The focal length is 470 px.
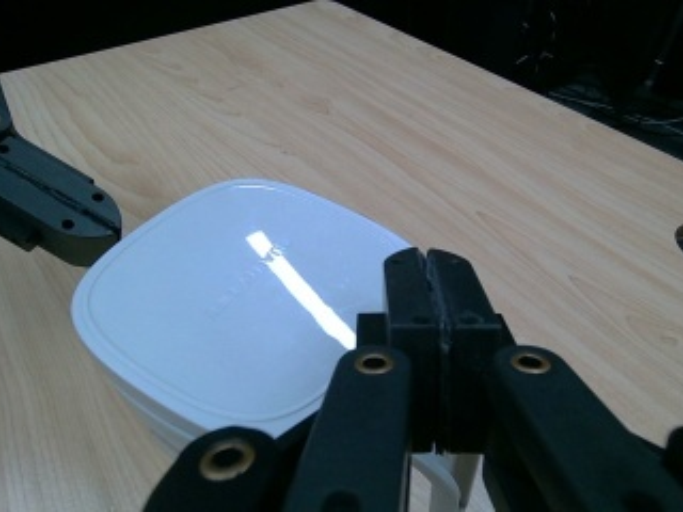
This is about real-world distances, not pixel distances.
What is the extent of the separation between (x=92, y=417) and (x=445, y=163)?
11.02 inches

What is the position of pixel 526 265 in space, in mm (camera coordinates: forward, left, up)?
(281, -116, -6)

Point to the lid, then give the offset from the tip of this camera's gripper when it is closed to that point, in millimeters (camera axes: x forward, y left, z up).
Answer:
(240, 310), offset (-8, 41, -5)

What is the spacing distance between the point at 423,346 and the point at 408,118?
36.3 centimetres

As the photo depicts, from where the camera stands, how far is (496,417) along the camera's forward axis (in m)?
0.069

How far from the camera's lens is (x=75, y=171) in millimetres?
152

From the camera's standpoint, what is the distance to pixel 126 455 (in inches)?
8.29

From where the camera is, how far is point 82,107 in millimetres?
426

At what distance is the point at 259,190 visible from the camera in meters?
0.139

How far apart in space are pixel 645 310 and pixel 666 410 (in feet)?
0.208

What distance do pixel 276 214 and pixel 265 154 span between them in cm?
25.4

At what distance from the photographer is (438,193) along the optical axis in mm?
334

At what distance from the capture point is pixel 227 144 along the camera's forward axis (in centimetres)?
38.3

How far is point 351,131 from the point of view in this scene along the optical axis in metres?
0.394

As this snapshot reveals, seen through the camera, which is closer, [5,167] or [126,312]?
[126,312]

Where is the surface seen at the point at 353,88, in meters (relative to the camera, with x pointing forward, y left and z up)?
(0.447, -0.012, 0.161)

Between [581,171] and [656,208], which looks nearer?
[656,208]

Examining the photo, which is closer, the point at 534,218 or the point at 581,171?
the point at 534,218
